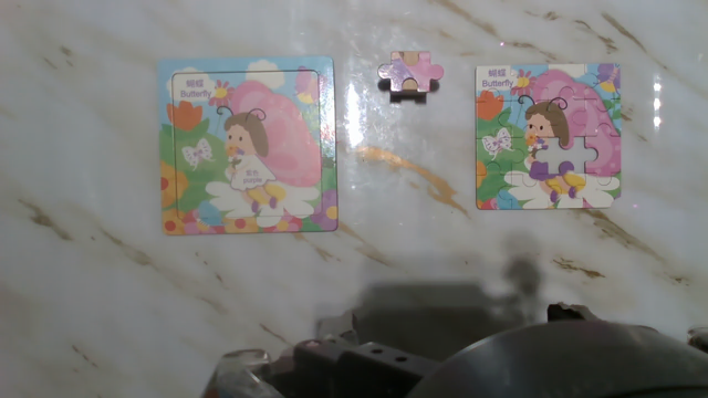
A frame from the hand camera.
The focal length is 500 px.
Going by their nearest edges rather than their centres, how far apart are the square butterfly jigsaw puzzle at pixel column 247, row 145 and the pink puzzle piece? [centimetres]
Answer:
4.2 cm
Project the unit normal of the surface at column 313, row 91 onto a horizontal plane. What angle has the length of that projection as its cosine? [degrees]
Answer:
89 deg
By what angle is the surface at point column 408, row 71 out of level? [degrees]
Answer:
2 deg
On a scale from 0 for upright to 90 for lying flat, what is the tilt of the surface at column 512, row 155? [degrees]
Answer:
88 deg
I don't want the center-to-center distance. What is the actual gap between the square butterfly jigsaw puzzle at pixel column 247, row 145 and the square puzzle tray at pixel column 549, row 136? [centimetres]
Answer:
11.8 cm
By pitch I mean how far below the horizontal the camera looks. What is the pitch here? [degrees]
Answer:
89 deg
